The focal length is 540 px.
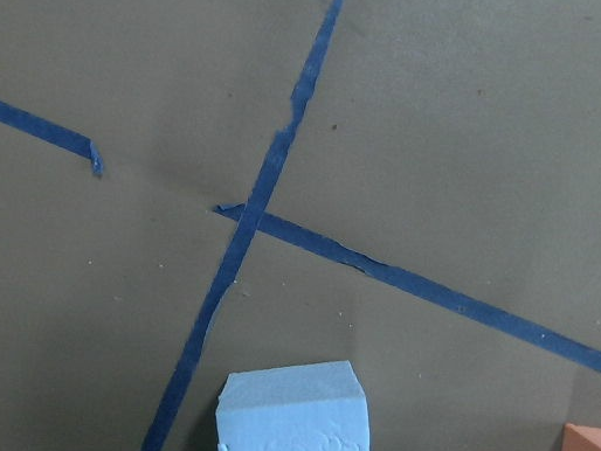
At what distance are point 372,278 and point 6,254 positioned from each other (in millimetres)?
181

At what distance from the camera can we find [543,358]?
0.270 meters

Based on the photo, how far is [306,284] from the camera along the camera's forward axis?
266mm

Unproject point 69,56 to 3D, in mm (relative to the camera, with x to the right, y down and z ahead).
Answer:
(-114, -84, 261)

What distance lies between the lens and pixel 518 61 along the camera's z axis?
0.269 m

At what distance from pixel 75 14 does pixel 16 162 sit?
0.260 ft

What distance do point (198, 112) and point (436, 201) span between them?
125 millimetres

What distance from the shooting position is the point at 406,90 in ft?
0.876

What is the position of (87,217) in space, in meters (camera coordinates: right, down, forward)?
(-0.105, -0.004, 0.262)

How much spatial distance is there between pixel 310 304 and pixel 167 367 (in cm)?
7.6

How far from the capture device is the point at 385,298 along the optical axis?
267 mm

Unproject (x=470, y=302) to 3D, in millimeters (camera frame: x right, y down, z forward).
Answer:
(83, 37, 269)

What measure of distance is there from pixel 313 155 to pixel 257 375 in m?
0.109

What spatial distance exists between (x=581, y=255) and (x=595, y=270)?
1.0 cm

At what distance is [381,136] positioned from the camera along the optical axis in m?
0.266

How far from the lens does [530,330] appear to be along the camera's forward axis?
10.62 inches

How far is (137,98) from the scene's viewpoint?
0.262 metres

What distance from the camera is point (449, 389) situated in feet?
0.881
